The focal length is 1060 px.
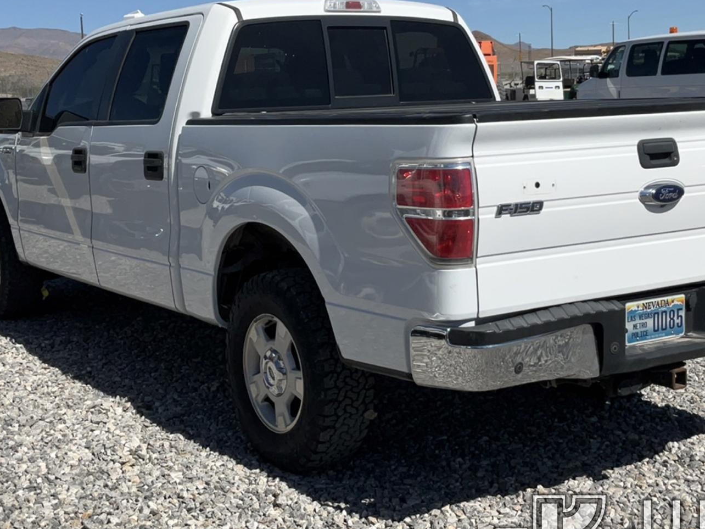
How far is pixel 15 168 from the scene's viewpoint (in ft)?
22.4

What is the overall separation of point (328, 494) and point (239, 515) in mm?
391

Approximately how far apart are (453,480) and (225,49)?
2.31m

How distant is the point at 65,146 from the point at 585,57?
2337 inches

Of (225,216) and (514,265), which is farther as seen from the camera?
(225,216)

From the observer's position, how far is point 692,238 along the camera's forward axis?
13.6ft

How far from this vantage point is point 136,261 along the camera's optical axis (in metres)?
5.46

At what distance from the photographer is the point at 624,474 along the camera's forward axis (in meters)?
4.42

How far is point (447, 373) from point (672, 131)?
1.31m

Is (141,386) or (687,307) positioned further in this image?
(141,386)

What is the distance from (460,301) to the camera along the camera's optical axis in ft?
11.8

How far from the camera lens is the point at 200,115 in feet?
16.4

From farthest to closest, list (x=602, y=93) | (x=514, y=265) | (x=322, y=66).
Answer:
1. (x=602, y=93)
2. (x=322, y=66)
3. (x=514, y=265)

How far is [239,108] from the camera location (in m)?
5.13

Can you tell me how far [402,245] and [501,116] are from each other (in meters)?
0.56

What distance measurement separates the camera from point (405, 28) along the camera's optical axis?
5723mm

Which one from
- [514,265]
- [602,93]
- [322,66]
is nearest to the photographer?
[514,265]

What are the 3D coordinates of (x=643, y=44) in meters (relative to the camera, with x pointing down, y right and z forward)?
(-4.07, 5.39, 19.38)

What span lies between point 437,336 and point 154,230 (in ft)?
6.79

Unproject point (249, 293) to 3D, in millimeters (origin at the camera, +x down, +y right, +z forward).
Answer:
(122, -437, 4478)

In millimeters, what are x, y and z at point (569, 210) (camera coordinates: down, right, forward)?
(-194, 774, 3766)

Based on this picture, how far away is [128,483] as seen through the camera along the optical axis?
4427 mm

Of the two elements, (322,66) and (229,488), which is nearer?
(229,488)
